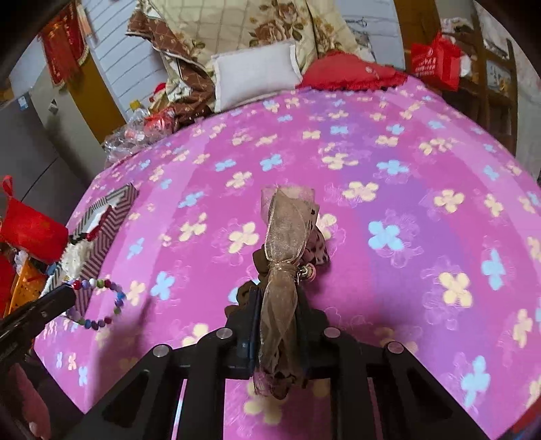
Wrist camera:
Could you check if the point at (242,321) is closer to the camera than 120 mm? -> yes
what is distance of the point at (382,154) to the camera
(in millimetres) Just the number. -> 262
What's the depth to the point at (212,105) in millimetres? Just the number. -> 792
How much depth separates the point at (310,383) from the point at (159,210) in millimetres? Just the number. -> 207
